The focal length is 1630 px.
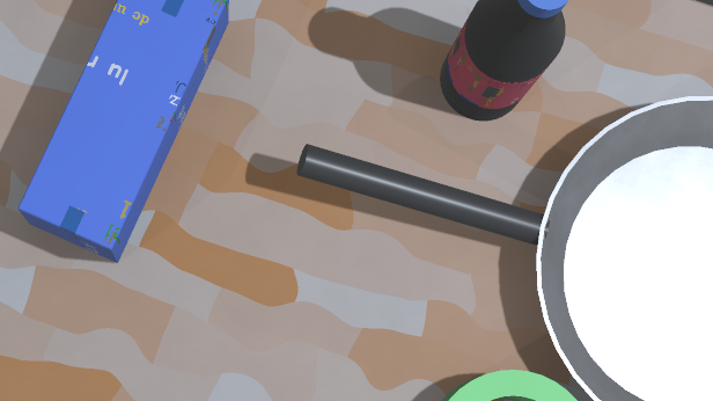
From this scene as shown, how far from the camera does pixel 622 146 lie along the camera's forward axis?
1.13 meters

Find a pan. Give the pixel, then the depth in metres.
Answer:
(670,267), 1.140 metres

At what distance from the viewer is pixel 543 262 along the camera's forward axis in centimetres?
109.6

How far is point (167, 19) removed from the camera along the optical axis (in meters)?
1.07

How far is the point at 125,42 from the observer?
106.5 cm

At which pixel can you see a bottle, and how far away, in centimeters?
(507,42), 98.8 centimeters

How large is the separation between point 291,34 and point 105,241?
0.21 meters

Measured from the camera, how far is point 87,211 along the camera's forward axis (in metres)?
1.05

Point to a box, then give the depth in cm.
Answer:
[126, 109], 105.8 cm

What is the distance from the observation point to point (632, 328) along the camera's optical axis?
1.13m

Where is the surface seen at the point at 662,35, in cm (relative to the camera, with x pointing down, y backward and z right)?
(-11.8, -117.1, 21.8)

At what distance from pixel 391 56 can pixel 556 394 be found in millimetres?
263

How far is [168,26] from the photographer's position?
1.07 meters

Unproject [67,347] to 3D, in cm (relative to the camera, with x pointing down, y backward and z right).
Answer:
(9.9, -110.0, -19.5)

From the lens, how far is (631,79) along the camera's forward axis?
116.4 cm

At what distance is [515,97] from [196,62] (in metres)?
0.21

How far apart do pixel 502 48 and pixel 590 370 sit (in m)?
0.24
